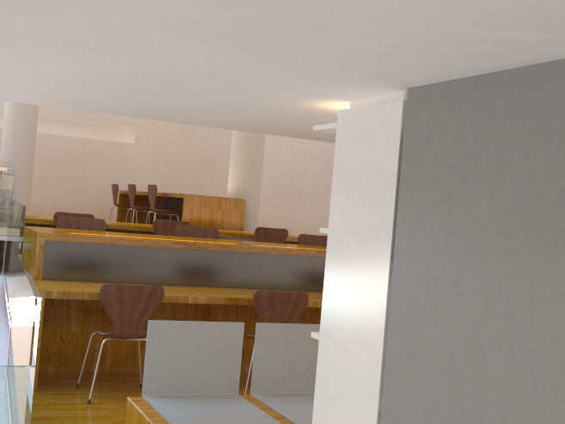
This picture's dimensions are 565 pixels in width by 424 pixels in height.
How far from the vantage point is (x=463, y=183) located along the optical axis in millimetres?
1815

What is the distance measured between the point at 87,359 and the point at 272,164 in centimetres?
784

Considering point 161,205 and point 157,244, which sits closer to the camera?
point 157,244

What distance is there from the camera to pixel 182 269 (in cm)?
540

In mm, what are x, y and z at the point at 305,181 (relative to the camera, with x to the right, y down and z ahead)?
(345, -467, 11516)

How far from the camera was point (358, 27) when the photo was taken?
56.0 inches

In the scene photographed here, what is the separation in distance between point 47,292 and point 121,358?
93cm

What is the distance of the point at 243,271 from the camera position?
5605mm

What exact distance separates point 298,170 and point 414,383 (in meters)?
9.88

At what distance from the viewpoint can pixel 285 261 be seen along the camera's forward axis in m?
5.75

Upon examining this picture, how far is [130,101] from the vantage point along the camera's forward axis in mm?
2747

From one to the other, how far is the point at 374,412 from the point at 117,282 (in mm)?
3411

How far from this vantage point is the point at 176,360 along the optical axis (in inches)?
133

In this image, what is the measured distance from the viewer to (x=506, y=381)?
1.65m

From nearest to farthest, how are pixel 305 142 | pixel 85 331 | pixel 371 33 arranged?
pixel 371 33, pixel 85 331, pixel 305 142

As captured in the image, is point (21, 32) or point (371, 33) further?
point (21, 32)

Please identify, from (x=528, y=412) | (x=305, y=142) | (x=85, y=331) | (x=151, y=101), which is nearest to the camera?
(x=528, y=412)

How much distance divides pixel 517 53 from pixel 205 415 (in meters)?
2.08

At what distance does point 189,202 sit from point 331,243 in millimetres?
6486

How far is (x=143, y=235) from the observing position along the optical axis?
5829 millimetres

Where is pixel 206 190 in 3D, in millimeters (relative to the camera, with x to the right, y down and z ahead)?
(-1265, -359, 12674)

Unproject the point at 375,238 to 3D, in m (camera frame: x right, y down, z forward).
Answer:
(0.26, 0.07, 2.13)

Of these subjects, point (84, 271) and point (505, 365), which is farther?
point (84, 271)
